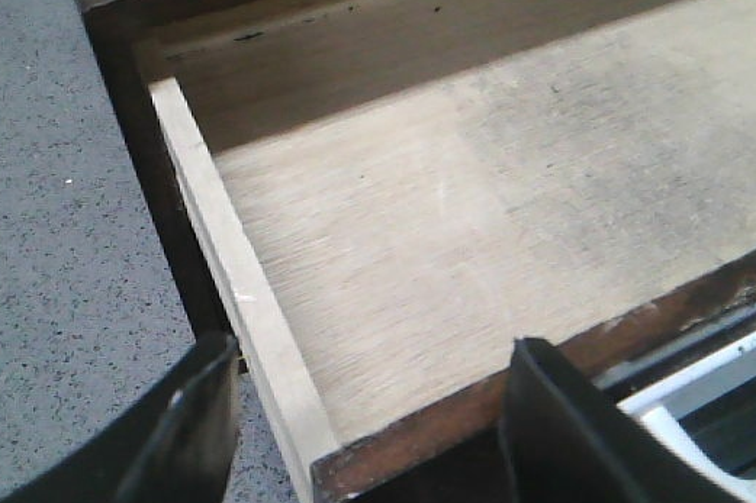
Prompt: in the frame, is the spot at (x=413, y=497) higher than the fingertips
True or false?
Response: false

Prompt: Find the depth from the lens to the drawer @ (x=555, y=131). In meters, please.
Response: 0.295 meters

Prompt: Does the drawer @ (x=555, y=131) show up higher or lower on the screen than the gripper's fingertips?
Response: higher

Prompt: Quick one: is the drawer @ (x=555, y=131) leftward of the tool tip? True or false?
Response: false

